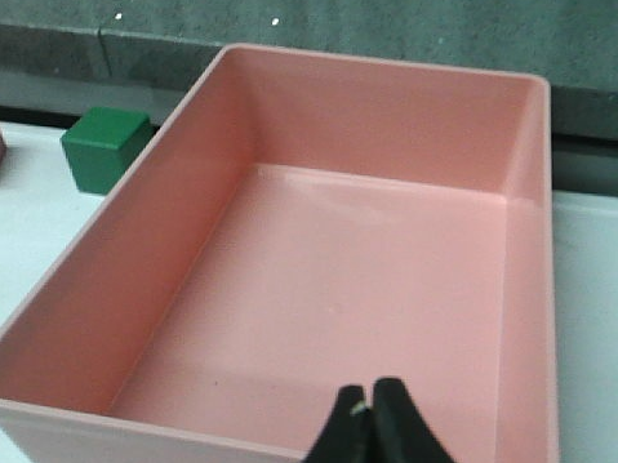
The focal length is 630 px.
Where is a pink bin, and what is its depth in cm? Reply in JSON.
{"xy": [332, 223], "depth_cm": 48.6}
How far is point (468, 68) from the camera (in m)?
0.463
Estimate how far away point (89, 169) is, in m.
0.490
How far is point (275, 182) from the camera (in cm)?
52.1
